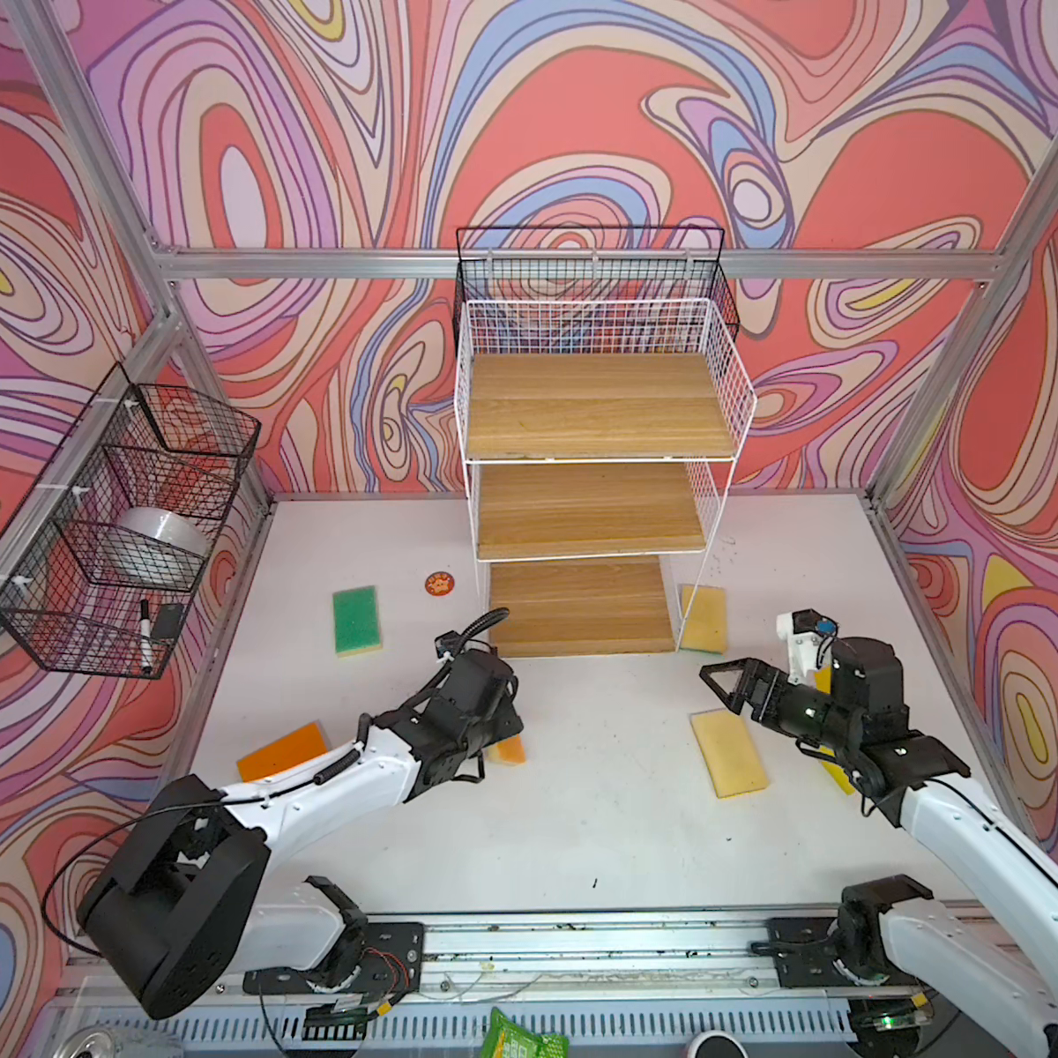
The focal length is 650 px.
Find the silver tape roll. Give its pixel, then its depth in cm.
(159, 534), 74.0 cm
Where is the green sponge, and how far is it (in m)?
(355, 610), 1.048 m
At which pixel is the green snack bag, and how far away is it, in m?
(502, 1038), 0.682 m
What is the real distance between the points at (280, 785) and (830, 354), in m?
1.023
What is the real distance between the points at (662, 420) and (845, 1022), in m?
0.698
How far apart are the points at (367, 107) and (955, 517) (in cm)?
105.9
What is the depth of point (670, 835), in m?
0.845
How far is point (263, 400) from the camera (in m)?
1.107
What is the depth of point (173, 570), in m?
0.748
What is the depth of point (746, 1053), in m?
0.646
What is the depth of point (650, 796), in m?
0.877
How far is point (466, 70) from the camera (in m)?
0.781
